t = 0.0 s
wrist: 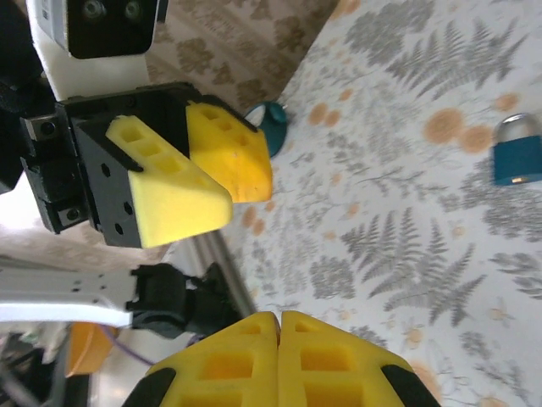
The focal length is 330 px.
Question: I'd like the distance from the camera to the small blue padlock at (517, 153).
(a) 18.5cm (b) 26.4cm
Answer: b

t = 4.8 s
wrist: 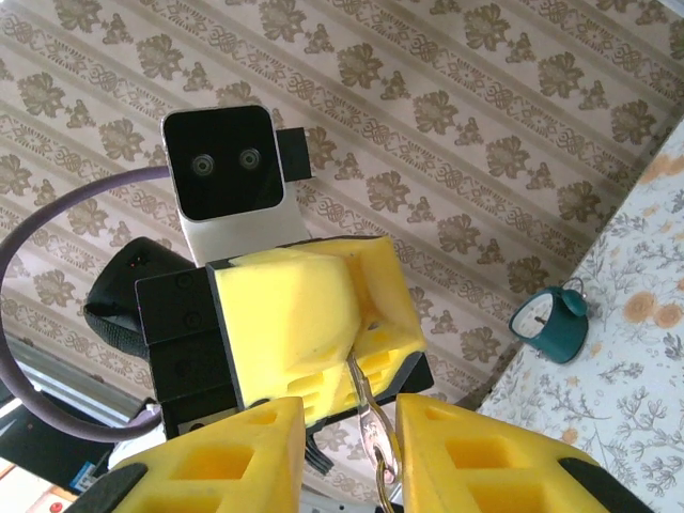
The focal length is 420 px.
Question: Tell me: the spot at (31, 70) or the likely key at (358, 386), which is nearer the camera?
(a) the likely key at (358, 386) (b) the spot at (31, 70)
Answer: a

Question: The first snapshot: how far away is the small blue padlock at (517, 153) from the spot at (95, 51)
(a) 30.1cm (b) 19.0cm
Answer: a

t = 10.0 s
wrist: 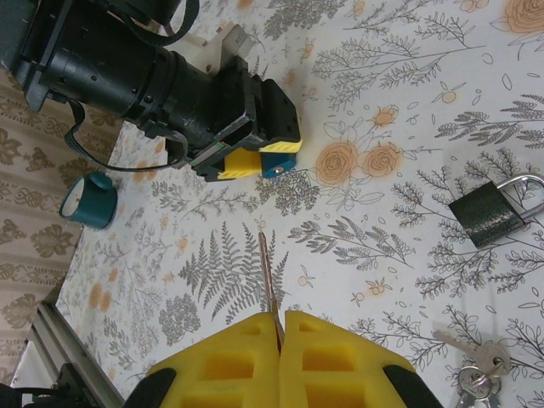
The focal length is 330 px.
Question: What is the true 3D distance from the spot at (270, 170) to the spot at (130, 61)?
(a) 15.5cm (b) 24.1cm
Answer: a

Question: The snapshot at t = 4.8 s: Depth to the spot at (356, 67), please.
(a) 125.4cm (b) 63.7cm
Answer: b

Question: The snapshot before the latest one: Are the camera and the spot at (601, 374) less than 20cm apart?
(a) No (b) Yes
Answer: a

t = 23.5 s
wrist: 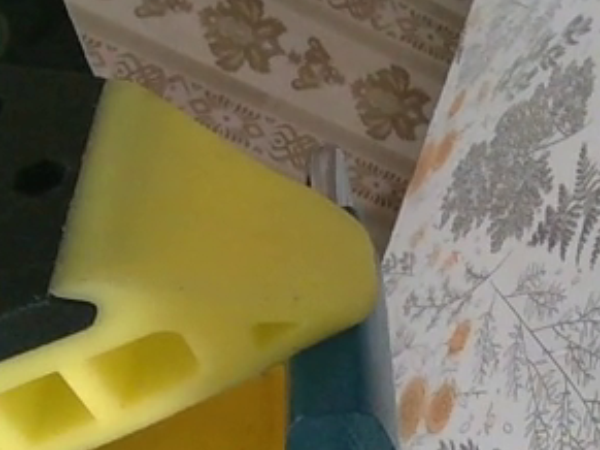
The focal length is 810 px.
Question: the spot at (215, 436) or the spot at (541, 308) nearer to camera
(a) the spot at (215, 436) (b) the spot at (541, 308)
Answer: a

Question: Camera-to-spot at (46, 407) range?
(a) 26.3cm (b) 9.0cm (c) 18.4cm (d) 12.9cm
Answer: b

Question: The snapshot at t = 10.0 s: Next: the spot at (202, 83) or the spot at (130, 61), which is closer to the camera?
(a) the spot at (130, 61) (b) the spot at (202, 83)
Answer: a

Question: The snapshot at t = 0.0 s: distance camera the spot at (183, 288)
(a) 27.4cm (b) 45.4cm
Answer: b

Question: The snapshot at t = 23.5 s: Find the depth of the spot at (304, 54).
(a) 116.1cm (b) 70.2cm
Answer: b

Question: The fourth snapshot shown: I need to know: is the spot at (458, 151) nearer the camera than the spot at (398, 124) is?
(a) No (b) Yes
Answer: b

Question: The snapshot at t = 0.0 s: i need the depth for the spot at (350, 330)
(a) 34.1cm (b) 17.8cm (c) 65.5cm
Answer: a

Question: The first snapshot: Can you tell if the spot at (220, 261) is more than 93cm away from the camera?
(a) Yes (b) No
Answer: b

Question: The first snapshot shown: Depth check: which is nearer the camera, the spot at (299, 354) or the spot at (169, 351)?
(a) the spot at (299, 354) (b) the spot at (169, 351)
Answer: a

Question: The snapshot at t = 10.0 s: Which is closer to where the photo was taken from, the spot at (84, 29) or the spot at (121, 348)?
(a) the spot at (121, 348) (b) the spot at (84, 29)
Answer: b

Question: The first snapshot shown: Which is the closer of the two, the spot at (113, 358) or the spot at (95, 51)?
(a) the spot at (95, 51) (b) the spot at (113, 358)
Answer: a

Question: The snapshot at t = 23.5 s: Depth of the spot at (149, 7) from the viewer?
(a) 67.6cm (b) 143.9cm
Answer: a

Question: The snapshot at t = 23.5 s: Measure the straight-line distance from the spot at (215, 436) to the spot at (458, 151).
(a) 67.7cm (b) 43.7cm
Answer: b

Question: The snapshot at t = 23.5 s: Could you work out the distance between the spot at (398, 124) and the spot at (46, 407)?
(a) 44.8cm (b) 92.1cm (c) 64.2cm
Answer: c

